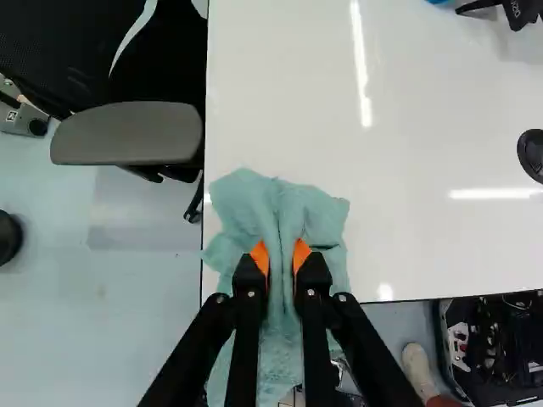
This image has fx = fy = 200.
depth of the bench seen at column 407, row 220
(Unit: cm) Reply in plain English.
Answer:
27.0cm.
I'd like the distance from the camera to pixel column 74, row 250. (Unit: cm) Reply in plain English.
Answer:
Roughly 102.5cm.
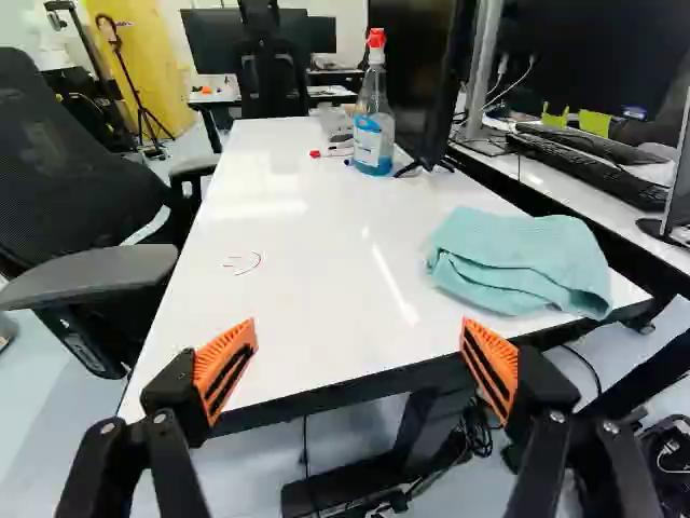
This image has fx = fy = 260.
depth of pixel column 466, row 335
(Unit: cm) Reply in plain English.
Answer:
17.3cm.
I'd like the distance from the camera to pixel column 330, row 141. (Unit: cm) Reply in plain English.
Answer:
Roughly 82.2cm.
